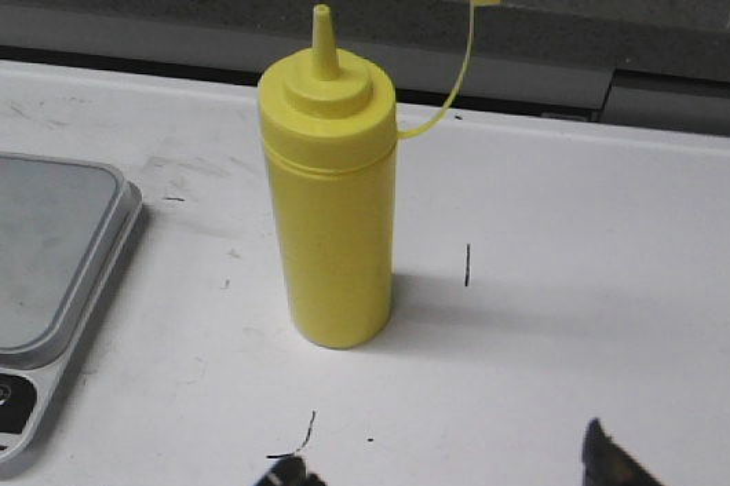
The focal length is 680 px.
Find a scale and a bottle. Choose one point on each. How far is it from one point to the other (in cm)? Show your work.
Scale: pixel (69, 212), depth ≈ 41.0 cm
Bottle: pixel (328, 127), depth ≈ 28.6 cm
Difference across the image ≈ 17.6 cm
Depth difference = 41.0 − 28.6 = 12.4 cm
Distance = √(difference across the image² + depth difference²) = √(17.6² + 12.4²) = 21.5 cm
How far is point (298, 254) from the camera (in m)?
0.348
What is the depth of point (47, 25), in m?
0.530
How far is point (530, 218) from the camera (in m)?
0.497
